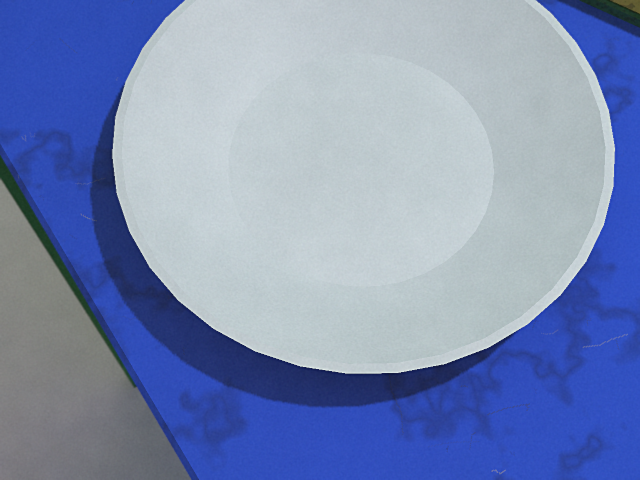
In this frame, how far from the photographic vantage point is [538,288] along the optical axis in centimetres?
29.4

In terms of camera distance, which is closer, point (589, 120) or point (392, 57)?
point (589, 120)

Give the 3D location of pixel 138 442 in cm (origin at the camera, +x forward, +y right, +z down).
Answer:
(106.4, -20.0, 22.3)

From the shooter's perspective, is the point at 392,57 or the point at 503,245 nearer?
the point at 503,245

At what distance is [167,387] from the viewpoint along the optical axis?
30.4 cm

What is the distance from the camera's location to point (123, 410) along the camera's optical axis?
3.541 feet

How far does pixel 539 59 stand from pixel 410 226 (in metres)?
0.074

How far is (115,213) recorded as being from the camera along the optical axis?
329 mm

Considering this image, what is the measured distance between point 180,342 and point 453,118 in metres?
0.123

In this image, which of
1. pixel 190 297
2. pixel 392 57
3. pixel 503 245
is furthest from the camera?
pixel 392 57

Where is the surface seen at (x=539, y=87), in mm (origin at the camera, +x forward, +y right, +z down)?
(332, 75, -52)

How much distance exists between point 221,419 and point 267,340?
0.033 metres

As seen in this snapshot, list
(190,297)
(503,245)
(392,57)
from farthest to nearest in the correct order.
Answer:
1. (392,57)
2. (503,245)
3. (190,297)

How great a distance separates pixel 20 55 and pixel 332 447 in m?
0.184

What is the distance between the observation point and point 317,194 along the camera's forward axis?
0.328m

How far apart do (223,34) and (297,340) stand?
118 millimetres

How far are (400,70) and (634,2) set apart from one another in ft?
0.292

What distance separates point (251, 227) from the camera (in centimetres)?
32.3

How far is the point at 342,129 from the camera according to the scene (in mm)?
338

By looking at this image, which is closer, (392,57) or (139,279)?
(139,279)

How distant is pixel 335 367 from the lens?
28.1 centimetres

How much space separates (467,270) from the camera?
31.2cm

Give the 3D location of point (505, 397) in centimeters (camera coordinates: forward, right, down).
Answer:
(30.3, 5.8, 4.9)
